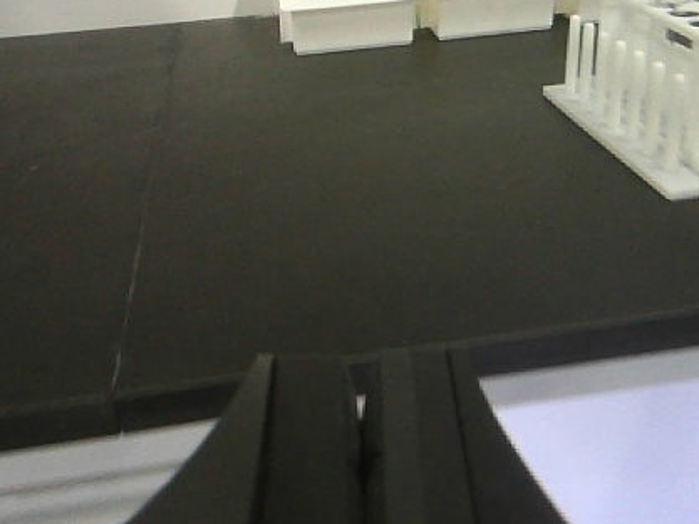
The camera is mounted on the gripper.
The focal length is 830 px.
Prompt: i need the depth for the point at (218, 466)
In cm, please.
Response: about 9.1 cm

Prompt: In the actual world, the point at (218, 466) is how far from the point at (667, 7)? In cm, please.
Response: about 58.2 cm

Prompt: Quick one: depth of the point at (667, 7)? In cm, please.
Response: about 57.8 cm

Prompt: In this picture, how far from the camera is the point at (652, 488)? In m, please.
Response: about 1.035 m

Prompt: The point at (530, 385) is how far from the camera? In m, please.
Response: about 0.433 m

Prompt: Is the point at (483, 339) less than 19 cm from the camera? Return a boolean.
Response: false

